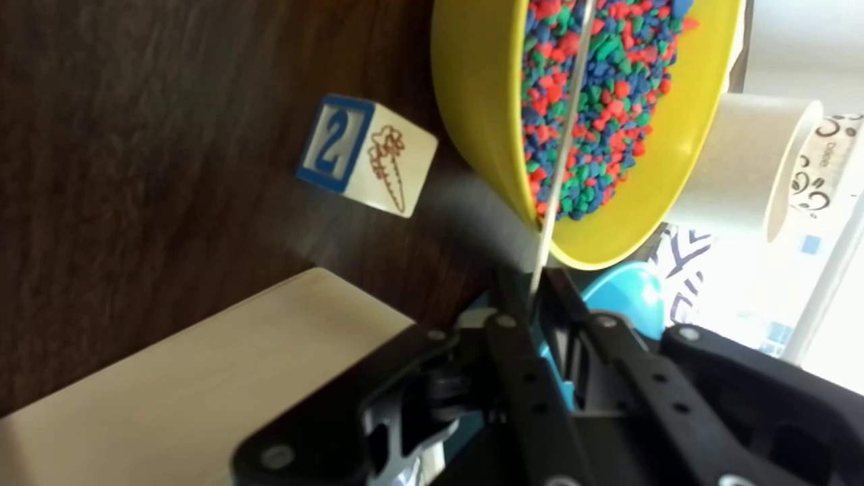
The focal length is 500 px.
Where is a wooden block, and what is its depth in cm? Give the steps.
Position in the image: (370, 150)
Opposite edges: (311, 131), (427, 174)
Apparent span = sqrt((427 - 311)^2 + (174 - 131)^2) = 124 px
Real span ≈ 4.1 cm
Depth = focal length * real span / apparent span = 500 * 4.1 / 124 = 16.5 cm
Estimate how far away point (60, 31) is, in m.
0.116
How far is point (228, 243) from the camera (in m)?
0.160
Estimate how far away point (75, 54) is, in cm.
11.9
